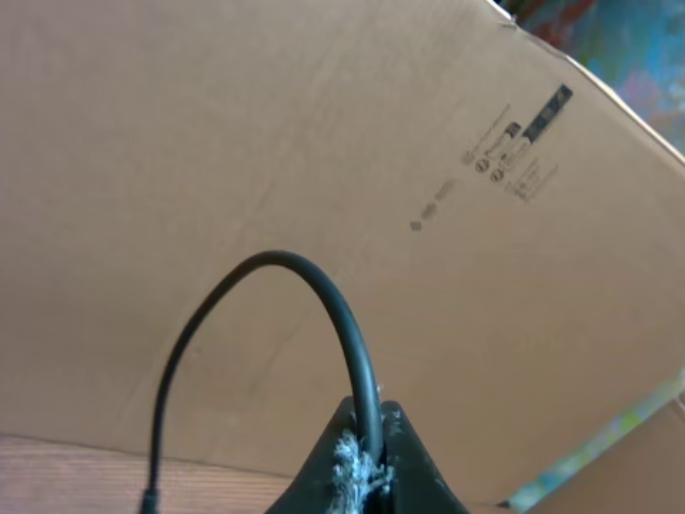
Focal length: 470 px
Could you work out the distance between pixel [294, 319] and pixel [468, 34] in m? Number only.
0.388
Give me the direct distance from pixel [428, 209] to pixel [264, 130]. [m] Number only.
0.208
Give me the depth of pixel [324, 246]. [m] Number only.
0.555
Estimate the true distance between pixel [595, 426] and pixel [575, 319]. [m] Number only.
0.343
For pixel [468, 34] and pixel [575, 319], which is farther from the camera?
pixel [575, 319]
